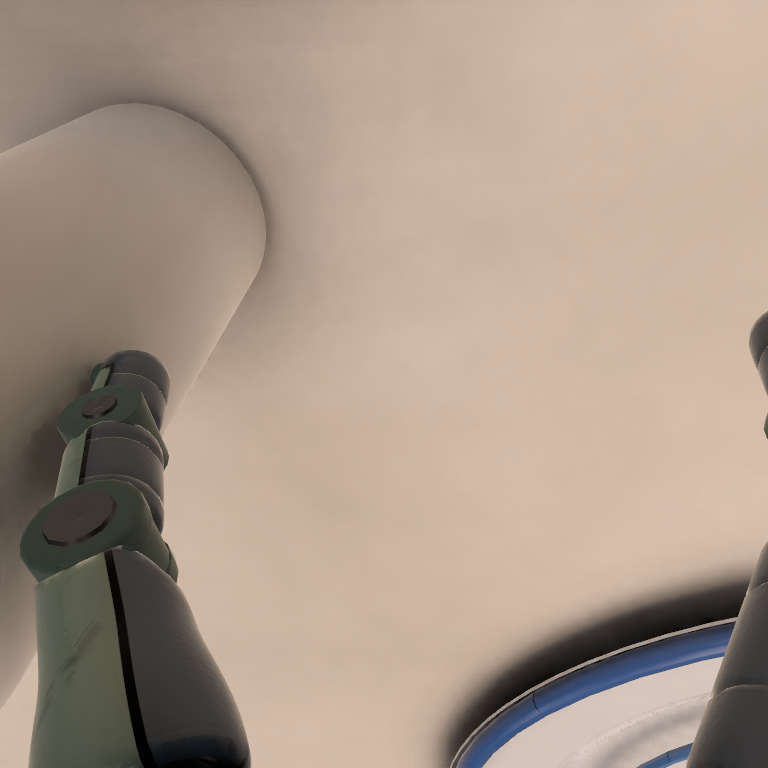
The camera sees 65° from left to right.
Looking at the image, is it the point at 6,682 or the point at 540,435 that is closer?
the point at 6,682

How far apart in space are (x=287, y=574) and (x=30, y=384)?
0.745 ft

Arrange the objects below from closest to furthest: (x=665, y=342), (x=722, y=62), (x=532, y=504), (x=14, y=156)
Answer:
(x=14, y=156) < (x=722, y=62) < (x=665, y=342) < (x=532, y=504)

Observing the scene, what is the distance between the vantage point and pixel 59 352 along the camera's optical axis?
9.1 cm

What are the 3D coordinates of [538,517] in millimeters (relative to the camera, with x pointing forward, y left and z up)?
(253, -66, -57)

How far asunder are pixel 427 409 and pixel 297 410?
0.050 m

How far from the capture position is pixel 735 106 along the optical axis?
15.7 cm

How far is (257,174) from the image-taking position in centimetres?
17.7

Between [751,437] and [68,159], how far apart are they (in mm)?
232

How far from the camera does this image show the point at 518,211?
178mm

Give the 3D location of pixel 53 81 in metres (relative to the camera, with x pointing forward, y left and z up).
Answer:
(0.167, 0.092, 0.085)

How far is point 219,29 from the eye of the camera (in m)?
0.156

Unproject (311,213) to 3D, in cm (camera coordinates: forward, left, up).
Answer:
(18.3, 2.2, 5.2)

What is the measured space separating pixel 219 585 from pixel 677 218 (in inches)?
10.20

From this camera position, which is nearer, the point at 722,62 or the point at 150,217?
the point at 150,217

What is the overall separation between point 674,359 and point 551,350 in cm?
4.1

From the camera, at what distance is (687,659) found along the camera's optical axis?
0.845 ft

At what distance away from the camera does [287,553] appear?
0.924 ft

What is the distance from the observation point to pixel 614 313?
0.638ft

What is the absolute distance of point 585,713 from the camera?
1.031 ft

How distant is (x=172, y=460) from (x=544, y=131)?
0.620 feet

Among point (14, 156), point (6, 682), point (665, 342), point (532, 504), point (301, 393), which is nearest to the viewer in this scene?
point (6, 682)

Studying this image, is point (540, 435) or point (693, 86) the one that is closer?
point (693, 86)
